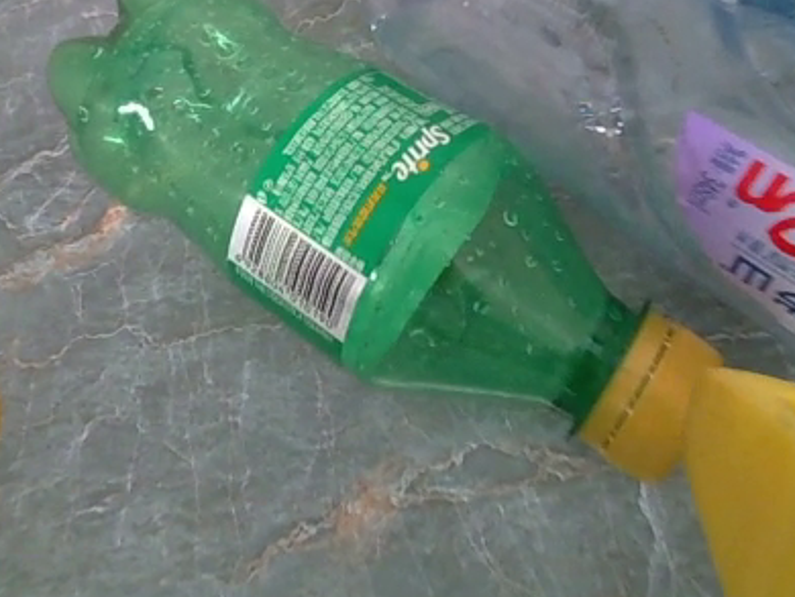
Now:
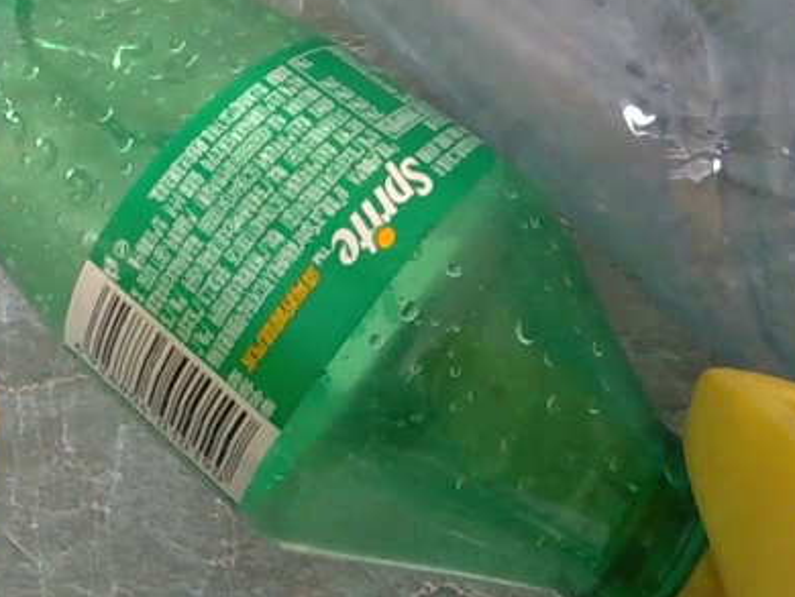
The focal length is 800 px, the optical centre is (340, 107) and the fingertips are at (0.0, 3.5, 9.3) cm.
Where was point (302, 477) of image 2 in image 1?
[382, 311]
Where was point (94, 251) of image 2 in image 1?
[251, 188]
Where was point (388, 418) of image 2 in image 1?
[432, 266]
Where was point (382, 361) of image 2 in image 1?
[425, 232]
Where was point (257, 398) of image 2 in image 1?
[354, 260]
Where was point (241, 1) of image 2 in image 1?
[326, 48]
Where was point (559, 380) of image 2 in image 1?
[533, 248]
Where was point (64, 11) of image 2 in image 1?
[219, 58]
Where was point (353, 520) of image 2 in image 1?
[419, 353]
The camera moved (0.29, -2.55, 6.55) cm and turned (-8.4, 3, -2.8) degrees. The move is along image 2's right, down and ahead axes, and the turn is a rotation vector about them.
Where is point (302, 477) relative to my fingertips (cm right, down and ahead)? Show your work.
In image 1: (382, 311)
Lens distortion: small
With the camera's turn undone = (382, 311) rotated by (8.4, -3, 2.8) degrees = (333, 190)
Disparity in y = 190 − 477 = -287 px
Pixels from centre = 190 − 107 = 83 px
Depth = (focal length × move down − pixels from centre × move ahead) ÷ disparity = (800 × (-2.55) − 83 × 6.55) ÷ (-287) = (-2040 − 543.65) ÷ (-287) = -2583.65 ÷ (-287) = 9.0 cm
Right of the camera = (x − centre x) × depth ÷ focal length = (302 − 340) × 9.0 ÷ 800 = -0.4 cm
Down from the camera = (y − centre y) × depth ÷ focal length = (477 − 107) × 9.0 ÷ 800 = 4.2 cm
From the fingertips = (right, down, depth) − fingertips = (-0.4, 4.2, 9.0) − (0.0, 3.5, 9.3) = (-0.4, 0.7, -0.3) cm
Is that point where the fingertips would close? yes
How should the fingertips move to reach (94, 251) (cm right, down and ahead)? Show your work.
In image 1: (251, 188)
Lens distortion: small
With the camera's turn undone = (251, 188) rotated by (8.4, -3, 2.8) degrees = (208, 65)
Disparity in y = 65 − 251 = -186 px
Pixels from centre = 65 − 107 = -42 px
Depth = (focal length × move down − pixels from centre × move ahead) ÷ disparity = (800 × (-2.55) − (-42) × 6.55) ÷ (-186) = (-2040 − (-275.1)) ÷ (-186) = -1764.9 ÷ (-186) = 9.5 cm
Right of the camera = (x − centre x) × depth ÷ focal length = (94 − 340) × 9.5 ÷ 800 = -2.9 cm
Down from the camera = (y − centre y) × depth ÷ focal length = (251 − 107) × 9.5 ÷ 800 = 1.7 cm
From the fingertips = (right, down, depth) − fingertips = (-2.9, 1.7, 9.5) − (0.0, 3.5, 9.3) = (-2.9, -1.8, 0.2) cm
Is that point where the fingertips would close? maybe
